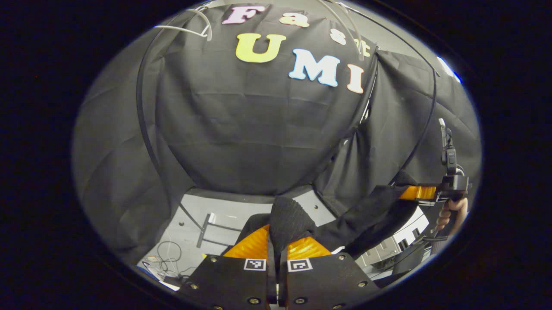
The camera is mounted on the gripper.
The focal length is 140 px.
Prompt: distance from camera to pixel <373, 162>?
(1) 89.2 centimetres
(2) 344.5 centimetres
(3) 677.2 centimetres
(4) 175.3 centimetres
Response: (1)

Prompt: From where this photo was taken, how far away is pixel <342, 120>?
(1) 84.4 centimetres
(2) 22.9 centimetres
(3) 43.9 centimetres
Response: (1)

Prompt: The black garment located at <291, 217> closer than 16 centimetres to the lens?
(1) No
(2) Yes
Response: (2)

